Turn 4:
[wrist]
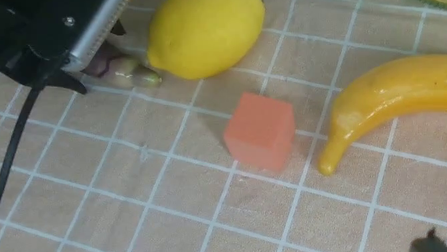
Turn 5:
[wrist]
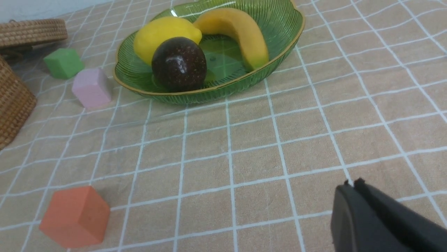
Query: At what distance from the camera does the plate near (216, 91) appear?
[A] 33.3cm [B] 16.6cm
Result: A
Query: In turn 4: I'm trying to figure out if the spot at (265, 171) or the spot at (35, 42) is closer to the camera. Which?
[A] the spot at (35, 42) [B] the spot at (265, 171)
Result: A
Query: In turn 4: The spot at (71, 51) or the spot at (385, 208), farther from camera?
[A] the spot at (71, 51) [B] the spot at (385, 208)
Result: B
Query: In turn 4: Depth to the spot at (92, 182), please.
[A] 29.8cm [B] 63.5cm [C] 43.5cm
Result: C
